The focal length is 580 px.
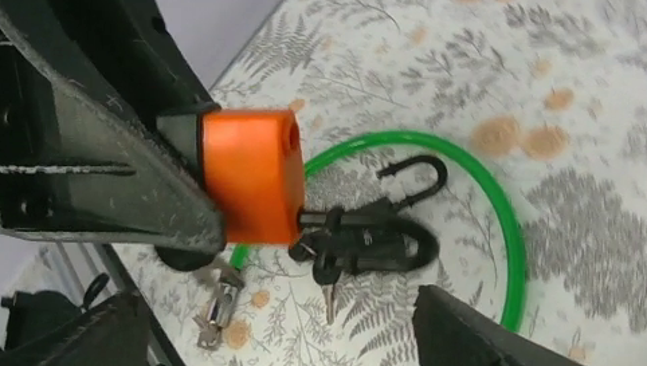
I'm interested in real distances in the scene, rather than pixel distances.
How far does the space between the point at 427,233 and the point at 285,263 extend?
0.465 ft

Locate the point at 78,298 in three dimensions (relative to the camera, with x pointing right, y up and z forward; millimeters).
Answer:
(-305, -143, 693)

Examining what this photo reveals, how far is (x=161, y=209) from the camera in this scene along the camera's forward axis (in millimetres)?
172

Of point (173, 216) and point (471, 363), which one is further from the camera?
point (173, 216)

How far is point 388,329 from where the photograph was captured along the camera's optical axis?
0.452m

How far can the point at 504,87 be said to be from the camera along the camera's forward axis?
0.505 m

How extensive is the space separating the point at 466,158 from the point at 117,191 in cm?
34.9

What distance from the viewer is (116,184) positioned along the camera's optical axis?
0.176 m

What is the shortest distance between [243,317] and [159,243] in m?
0.377

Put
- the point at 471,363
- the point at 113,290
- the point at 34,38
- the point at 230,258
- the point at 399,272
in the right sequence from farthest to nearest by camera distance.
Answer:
the point at 113,290, the point at 230,258, the point at 399,272, the point at 34,38, the point at 471,363

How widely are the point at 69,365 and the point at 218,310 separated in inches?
18.08

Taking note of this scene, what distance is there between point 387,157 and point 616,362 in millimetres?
253

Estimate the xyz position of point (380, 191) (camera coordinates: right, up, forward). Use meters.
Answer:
(0.050, -0.008, 0.522)

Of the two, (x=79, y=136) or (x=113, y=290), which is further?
(x=113, y=290)

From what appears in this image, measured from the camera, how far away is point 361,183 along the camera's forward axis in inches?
21.21

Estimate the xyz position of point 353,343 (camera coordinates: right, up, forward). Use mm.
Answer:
(24, -130, 462)

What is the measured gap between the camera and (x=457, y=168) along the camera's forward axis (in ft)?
1.609

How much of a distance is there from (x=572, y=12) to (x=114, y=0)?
42.0 centimetres

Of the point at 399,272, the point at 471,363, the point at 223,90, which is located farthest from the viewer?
the point at 223,90

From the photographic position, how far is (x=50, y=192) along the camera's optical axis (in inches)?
7.32

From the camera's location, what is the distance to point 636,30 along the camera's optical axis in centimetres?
46.5

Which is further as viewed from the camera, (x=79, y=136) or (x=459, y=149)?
(x=459, y=149)

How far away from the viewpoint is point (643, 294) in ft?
1.214
